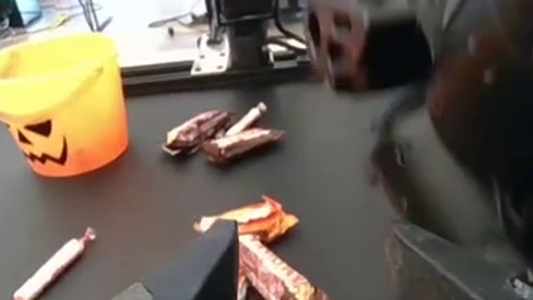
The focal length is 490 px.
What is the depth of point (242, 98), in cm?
63.8
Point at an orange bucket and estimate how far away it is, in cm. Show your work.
Pixel: (47, 80)
Endpoints: (0, 119), (122, 92)
Span in the image = √((122 − 0)² + (119 − 92)²) = 125 px
Physical span ≈ 12.0 cm
Distance from the camera = focal length × physical span ÷ span in the image = 490 × 12.0 ÷ 125 = 47.0 cm
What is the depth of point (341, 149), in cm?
50.1
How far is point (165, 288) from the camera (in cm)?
7.3
